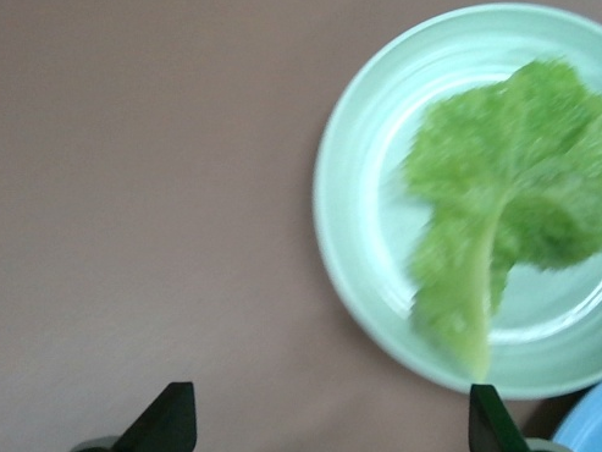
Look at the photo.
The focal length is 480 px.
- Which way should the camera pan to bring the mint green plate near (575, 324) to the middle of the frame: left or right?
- right
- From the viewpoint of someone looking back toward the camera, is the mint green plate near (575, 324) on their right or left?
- left
